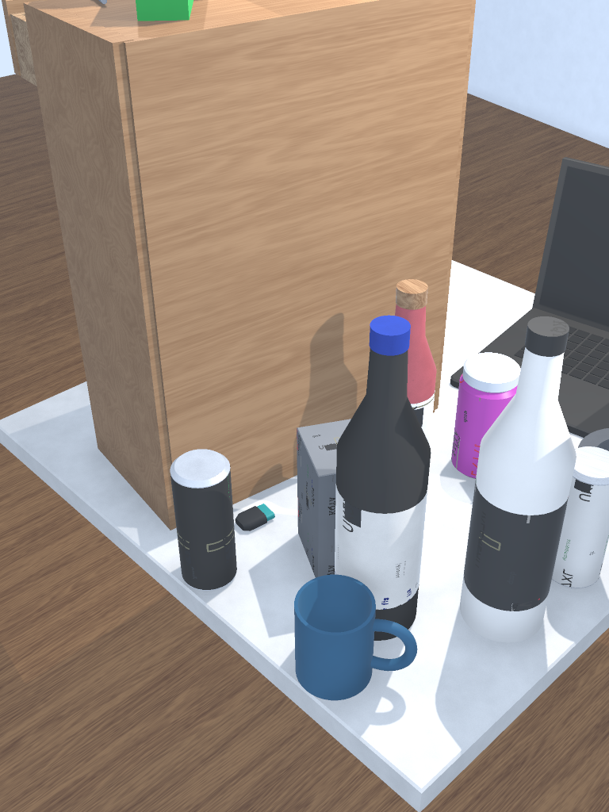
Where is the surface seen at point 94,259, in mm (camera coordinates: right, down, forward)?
(-194, -135, 860)

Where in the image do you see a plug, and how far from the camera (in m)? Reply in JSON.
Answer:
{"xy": [254, 517], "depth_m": 0.947}

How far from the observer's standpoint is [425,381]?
92.0 cm

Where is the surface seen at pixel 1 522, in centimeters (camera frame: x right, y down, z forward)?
(-71.0, 27.2, 218.0)

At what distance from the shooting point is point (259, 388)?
92.4 centimetres

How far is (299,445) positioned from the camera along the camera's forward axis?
0.868 m

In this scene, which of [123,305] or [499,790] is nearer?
[123,305]

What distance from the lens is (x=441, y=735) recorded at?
74.8 cm

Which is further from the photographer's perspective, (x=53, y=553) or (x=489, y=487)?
(x=53, y=553)

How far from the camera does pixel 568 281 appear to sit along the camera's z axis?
125.4 cm

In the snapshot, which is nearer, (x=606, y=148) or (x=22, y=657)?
(x=22, y=657)

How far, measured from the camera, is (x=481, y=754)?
166.5 cm

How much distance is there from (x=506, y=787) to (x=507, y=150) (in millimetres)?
3220

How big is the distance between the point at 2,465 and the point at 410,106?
1.770m

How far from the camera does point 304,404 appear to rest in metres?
0.973

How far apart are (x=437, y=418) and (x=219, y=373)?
0.330 metres

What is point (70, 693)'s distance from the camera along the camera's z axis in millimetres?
1779

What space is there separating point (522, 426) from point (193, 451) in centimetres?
29.6
